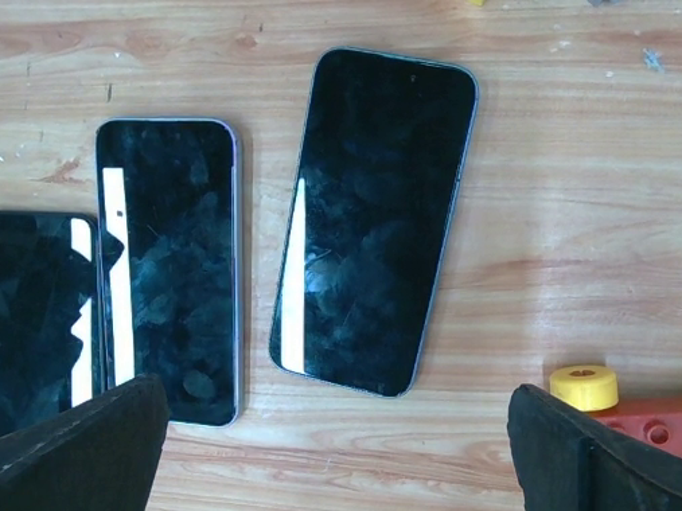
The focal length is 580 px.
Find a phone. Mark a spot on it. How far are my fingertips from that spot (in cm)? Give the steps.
Where the fingertips would meet: pixel (334, 389), depth ≈ 14.9 cm
Phone: pixel (393, 104), depth ≈ 24.3 cm
Forward = object depth − fingertip depth = 24.3 − 14.9 = 9.4 cm
Right of the fingertips ≈ 2.1 cm
Down from the fingertips ≈ -10.9 cm
Total distance = √(forward² + right² + down²) = √(9.4² + 2.1² + (-10.9)²) = 14.5 cm
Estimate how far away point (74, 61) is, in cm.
27.3
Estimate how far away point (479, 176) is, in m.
0.251
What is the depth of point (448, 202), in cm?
24.6
